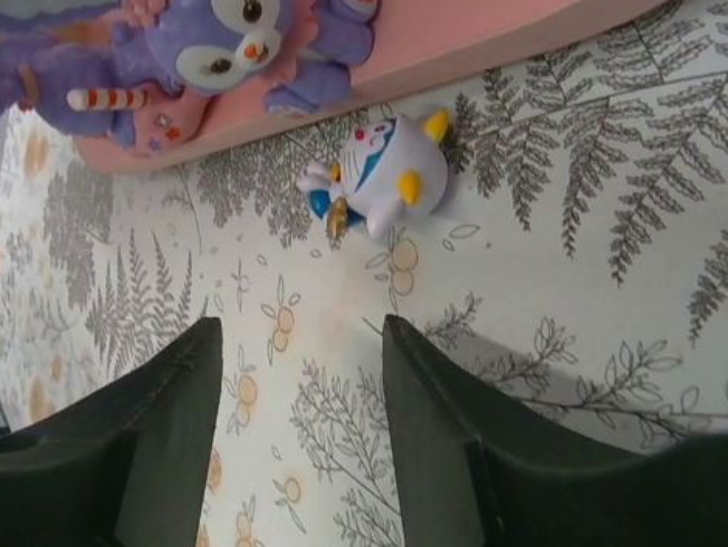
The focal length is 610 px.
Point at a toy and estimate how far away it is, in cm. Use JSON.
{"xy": [389, 177], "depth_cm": 15.0}
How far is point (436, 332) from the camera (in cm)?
16.6
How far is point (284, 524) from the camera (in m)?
0.21
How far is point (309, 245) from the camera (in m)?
0.21
